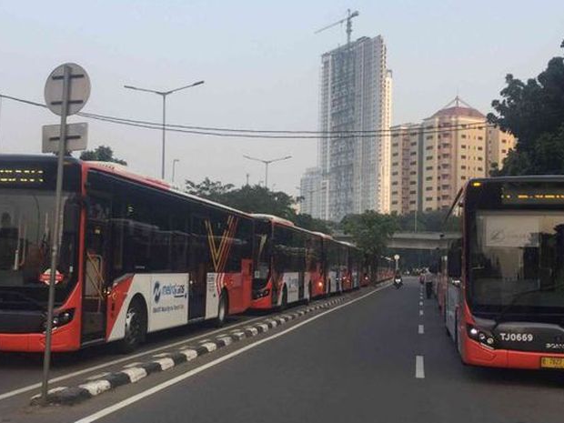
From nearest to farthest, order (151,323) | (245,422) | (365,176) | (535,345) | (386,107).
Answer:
(245,422) < (535,345) < (151,323) < (386,107) < (365,176)

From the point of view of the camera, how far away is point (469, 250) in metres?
9.99

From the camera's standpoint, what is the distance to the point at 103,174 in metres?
11.0

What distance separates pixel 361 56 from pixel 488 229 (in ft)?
121

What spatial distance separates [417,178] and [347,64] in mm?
36390

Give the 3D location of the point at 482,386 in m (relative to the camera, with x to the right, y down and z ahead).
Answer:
(2.81, 2.45, 9.79)

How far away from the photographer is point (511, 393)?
30.6 ft

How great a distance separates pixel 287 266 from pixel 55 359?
14590 millimetres

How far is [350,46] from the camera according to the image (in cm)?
4601

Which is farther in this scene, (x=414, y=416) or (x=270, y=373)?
(x=270, y=373)

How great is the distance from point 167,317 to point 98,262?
3.34m

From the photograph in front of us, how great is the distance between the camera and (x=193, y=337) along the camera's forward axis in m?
15.6

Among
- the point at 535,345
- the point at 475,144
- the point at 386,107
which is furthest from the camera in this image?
the point at 475,144

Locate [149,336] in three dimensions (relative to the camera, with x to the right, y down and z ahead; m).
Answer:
(-2.94, 2.77, 15.57)

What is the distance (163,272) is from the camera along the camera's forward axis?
44.8 ft

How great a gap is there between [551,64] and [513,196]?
1908 centimetres

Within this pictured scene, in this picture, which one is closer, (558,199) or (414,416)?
(414,416)

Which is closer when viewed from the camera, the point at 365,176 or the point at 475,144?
the point at 475,144

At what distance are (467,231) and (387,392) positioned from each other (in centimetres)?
265

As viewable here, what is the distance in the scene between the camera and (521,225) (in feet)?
32.5

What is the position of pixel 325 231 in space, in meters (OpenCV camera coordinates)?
(4.50, 2.08, 72.80)

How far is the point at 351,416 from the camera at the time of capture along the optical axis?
7.55m

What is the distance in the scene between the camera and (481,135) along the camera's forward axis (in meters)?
51.3
